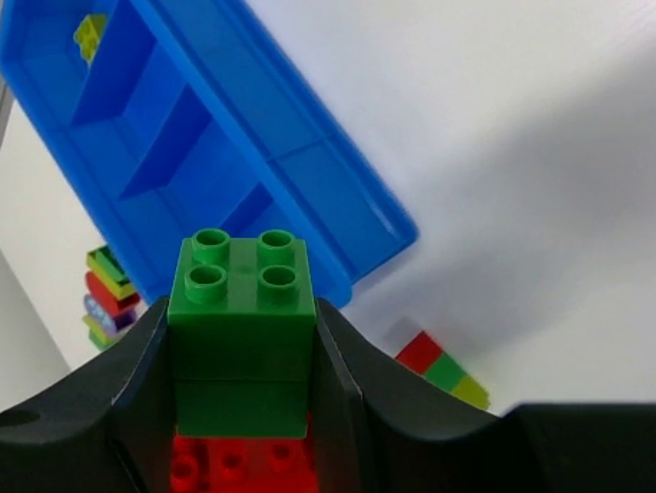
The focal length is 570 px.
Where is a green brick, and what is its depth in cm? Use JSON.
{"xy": [241, 311], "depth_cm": 11.8}
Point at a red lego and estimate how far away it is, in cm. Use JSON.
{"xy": [225, 480], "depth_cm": 17.7}
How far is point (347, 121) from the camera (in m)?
0.364
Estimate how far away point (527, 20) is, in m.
0.272
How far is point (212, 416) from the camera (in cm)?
13.1
